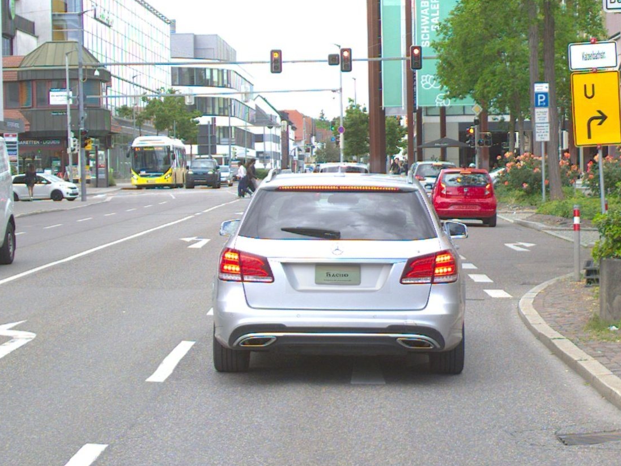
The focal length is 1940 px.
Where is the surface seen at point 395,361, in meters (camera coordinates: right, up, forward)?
(0.57, -0.86, 13.04)

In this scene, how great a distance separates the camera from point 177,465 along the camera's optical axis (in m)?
9.98

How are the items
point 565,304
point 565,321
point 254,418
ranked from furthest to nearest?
point 565,304 → point 565,321 → point 254,418

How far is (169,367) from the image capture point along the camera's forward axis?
14.6m

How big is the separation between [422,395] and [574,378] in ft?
5.24

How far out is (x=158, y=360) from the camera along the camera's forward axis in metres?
15.0

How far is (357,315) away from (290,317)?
0.45 meters

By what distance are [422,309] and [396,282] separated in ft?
0.83

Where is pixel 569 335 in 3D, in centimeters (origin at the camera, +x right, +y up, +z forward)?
(226, -89, 1690)

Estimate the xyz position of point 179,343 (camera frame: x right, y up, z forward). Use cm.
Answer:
(-111, -93, 1656)

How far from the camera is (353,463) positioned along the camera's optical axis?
9.95m

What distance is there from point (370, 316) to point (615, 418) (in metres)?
1.96

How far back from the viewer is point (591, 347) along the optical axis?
15.8m

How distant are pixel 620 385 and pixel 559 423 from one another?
1.43 meters

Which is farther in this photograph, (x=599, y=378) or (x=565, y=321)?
(x=565, y=321)

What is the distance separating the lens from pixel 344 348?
1293cm

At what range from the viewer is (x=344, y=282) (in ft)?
43.0

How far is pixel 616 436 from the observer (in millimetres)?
11156

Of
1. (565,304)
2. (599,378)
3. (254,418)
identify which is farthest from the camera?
(565,304)

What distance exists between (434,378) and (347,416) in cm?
202

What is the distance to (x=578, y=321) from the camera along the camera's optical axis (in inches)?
719
